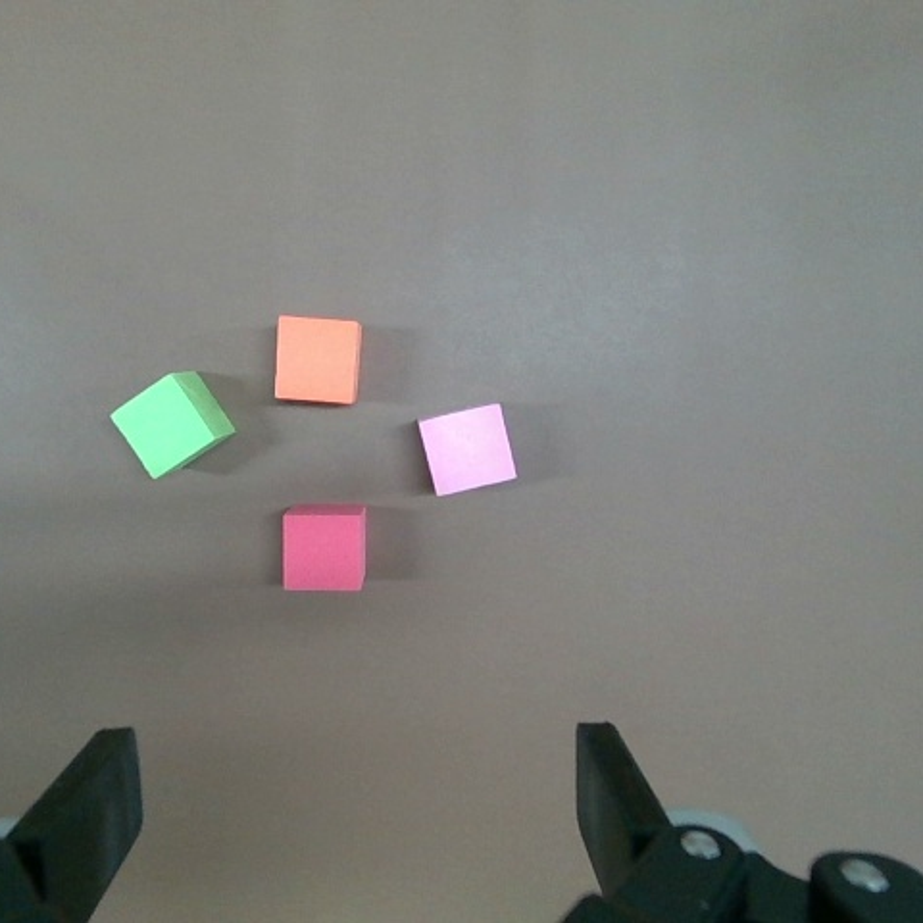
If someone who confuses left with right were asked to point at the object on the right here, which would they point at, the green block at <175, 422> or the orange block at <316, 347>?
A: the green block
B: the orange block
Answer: A
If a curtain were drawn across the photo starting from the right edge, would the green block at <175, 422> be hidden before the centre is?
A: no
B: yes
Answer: A
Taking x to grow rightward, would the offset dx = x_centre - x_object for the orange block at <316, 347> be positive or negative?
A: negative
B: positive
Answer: B
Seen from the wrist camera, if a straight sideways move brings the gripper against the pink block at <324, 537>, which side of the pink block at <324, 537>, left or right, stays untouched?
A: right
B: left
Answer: B
